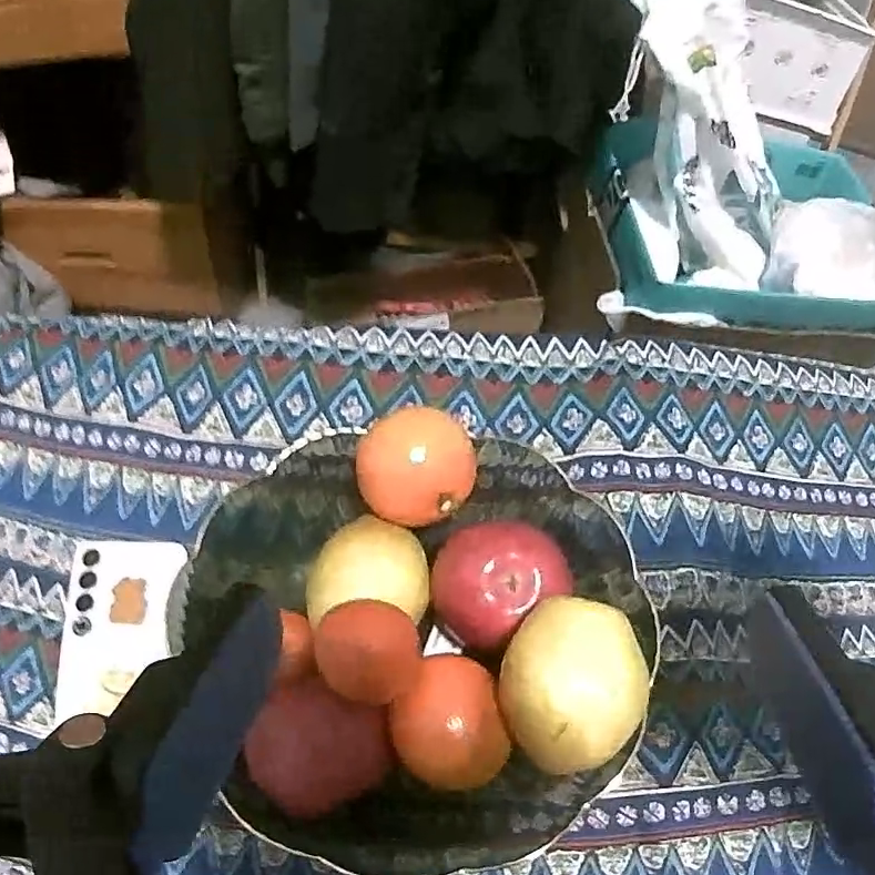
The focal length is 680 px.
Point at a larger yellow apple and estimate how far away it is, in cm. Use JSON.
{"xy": [573, 684], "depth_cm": 26.4}
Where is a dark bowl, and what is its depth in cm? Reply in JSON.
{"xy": [604, 535], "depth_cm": 36.0}
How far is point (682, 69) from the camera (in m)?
0.526
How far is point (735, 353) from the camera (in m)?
0.500
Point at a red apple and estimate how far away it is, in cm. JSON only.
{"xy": [501, 584], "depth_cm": 32.1}
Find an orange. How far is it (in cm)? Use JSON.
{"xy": [415, 465], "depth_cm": 33.6}
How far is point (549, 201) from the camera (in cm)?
84.6
